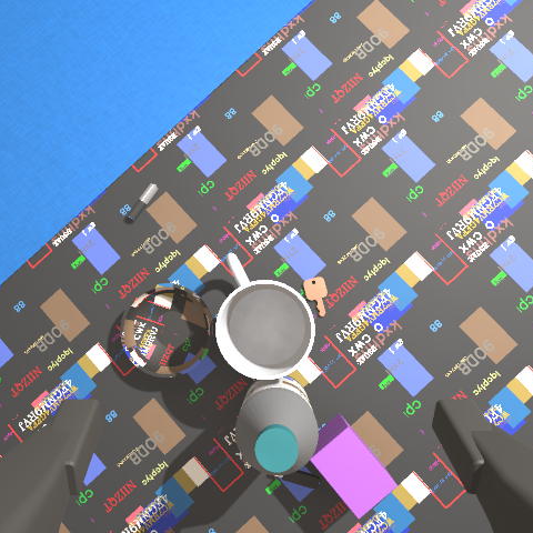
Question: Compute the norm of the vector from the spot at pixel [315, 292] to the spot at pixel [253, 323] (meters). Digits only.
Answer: 0.073

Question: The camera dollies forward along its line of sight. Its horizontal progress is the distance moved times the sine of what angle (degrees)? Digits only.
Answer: 6

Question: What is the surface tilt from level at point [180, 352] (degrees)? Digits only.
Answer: 29

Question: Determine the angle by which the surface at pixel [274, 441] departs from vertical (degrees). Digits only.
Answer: 90

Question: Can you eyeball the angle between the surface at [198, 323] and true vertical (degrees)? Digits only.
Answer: 57

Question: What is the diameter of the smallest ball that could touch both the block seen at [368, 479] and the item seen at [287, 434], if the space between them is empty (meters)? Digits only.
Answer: 0.013

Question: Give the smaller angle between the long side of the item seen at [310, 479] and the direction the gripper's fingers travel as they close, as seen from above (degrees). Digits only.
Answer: 15

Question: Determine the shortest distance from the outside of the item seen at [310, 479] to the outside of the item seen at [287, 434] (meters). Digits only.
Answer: 0.026

